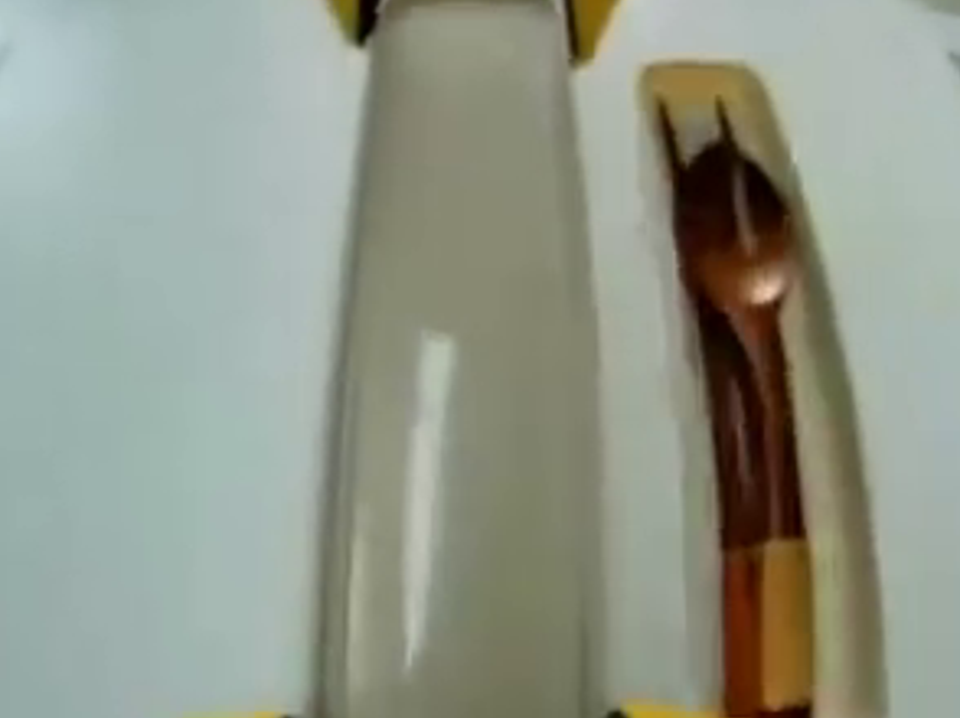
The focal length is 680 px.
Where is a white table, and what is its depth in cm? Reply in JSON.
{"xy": [47, 458], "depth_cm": 22.9}
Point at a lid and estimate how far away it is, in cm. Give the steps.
Pixel: (455, 425)
Opposite edges: (334, 430), (595, 430)
Size in pixels = 595 - 334 = 261 px
Actual size ≈ 5.3 cm
Depth = focal length × actual size / size in pixels = 680 × 5.3 / 261 = 13.8 cm
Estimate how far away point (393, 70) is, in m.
0.17
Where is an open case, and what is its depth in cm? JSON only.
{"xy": [853, 556], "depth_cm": 16.9}
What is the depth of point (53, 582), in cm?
21.2
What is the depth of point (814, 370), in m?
0.19
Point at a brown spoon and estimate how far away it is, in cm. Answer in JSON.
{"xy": [733, 230], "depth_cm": 19.5}
